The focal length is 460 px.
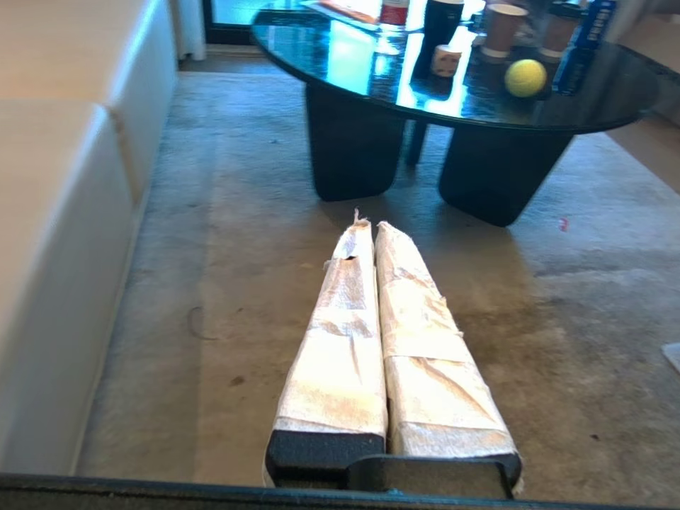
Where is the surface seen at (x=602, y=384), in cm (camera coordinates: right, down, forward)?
(53.9, 26.8, 95.0)

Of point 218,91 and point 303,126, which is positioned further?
point 218,91

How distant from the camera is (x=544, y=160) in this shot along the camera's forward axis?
1.138 m

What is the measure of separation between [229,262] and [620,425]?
890mm

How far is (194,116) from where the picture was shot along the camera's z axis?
163.4 cm

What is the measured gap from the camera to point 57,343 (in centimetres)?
49.7

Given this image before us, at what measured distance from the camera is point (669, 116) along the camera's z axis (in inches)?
81.49

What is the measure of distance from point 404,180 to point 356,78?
0.601 meters

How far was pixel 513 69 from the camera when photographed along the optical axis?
0.868 m

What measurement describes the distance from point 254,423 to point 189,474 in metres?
0.132

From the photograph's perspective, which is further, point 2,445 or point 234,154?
point 234,154

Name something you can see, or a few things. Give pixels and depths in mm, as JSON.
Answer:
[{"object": "ball", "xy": [526, 76], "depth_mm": 852}, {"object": "die", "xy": [445, 61], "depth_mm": 910}]

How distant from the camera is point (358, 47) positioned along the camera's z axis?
1.023m

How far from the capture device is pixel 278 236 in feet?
3.906

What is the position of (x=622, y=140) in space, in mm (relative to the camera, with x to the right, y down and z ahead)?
(1117, -452, 1847)

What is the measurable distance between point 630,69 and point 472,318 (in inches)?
27.69

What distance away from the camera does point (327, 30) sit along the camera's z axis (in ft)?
3.572

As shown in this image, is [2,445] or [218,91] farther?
[218,91]
